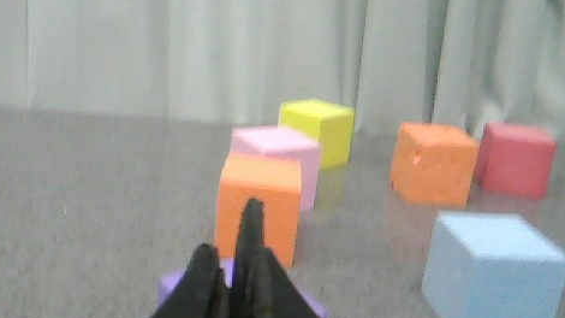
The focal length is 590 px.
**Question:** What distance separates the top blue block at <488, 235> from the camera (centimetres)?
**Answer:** 37.1 cm

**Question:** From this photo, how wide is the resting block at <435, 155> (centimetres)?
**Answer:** 7.8 cm

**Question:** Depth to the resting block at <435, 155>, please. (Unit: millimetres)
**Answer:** 561 mm

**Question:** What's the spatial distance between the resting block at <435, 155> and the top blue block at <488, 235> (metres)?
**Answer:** 0.198 m

